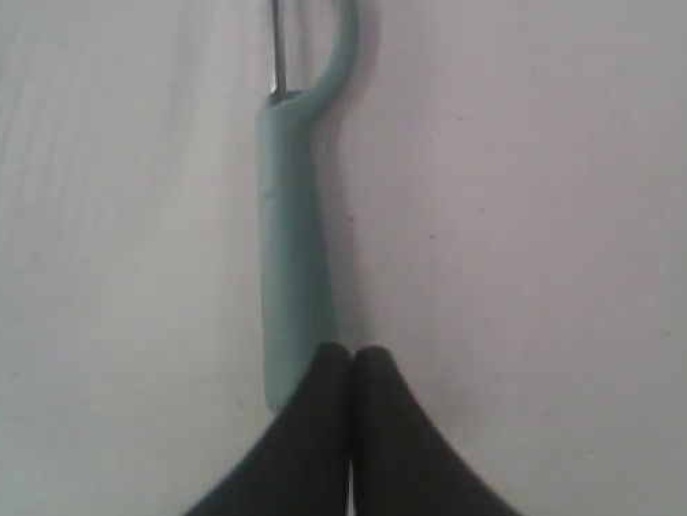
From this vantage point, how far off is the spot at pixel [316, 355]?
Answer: About 0.115 meters
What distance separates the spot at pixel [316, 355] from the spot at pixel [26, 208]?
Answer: About 0.146 meters
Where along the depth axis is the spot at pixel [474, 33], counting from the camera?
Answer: About 0.216 meters
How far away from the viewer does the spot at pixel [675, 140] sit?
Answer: About 0.216 meters
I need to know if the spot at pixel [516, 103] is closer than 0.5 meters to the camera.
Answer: Yep
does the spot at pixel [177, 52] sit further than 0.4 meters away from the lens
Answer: Nope
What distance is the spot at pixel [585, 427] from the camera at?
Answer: About 0.219 meters
